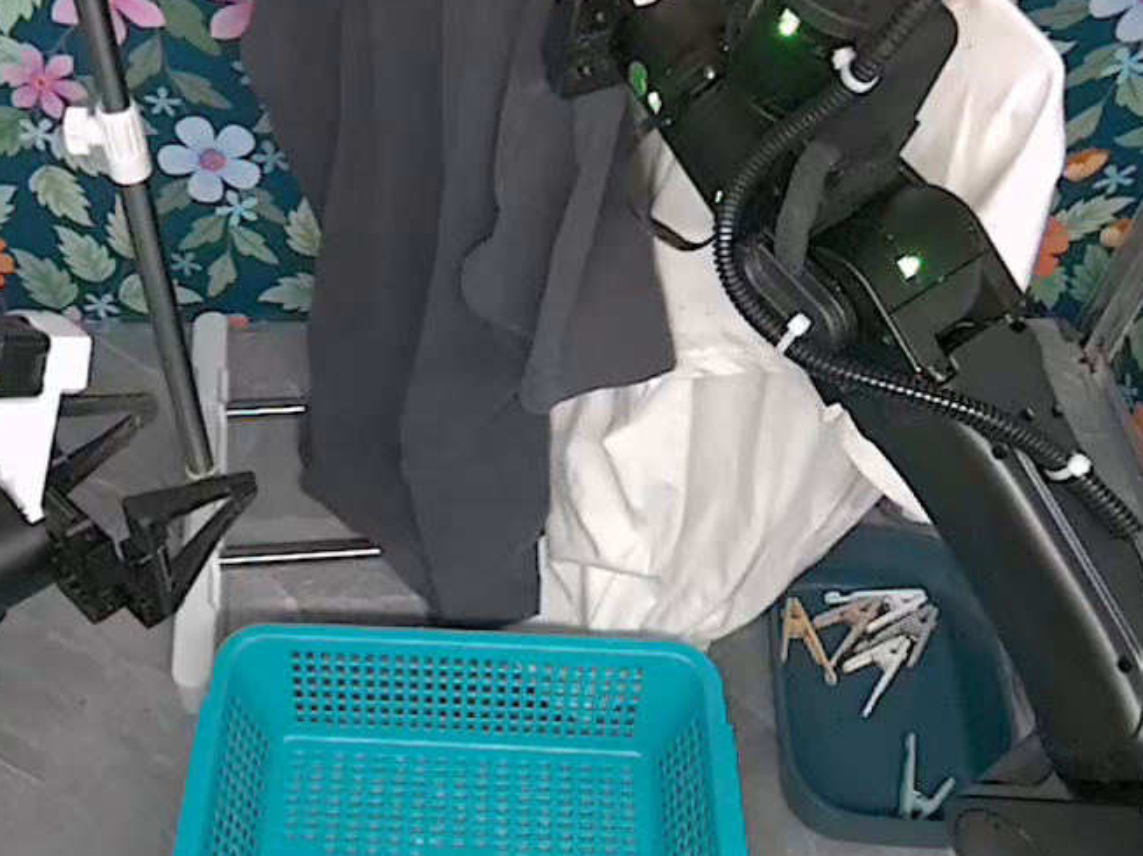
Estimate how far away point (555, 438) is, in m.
0.949
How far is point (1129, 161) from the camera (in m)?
1.129
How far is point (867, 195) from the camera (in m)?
0.521
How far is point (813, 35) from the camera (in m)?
0.441
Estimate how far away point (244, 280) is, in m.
1.221
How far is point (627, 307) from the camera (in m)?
0.693
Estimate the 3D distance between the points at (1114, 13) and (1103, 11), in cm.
0.9
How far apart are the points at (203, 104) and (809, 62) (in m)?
0.718
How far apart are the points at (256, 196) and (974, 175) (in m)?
0.666
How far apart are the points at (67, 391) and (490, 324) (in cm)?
29.2
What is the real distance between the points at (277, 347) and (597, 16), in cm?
70.3
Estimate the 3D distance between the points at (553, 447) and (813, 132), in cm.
49.0
